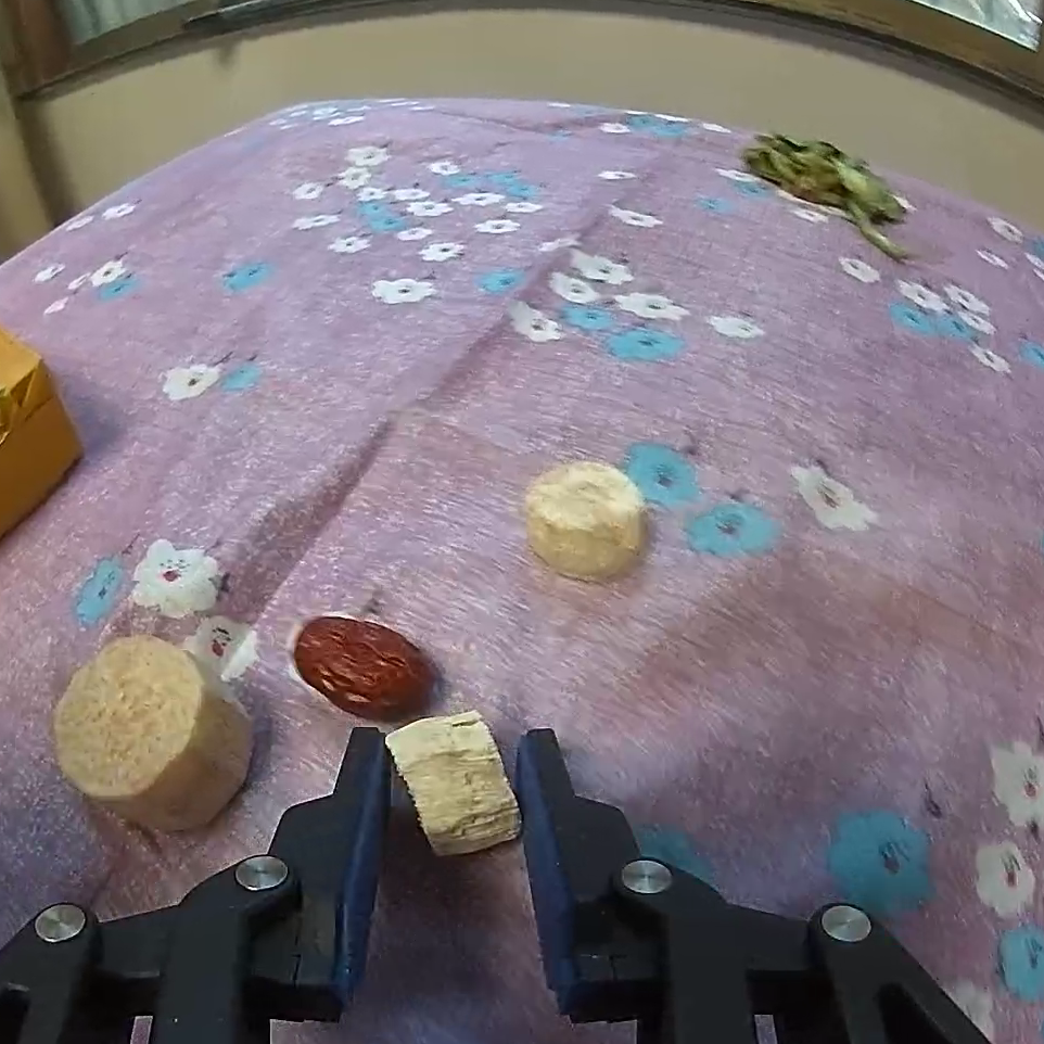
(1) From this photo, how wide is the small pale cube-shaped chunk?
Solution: 1.7 cm.
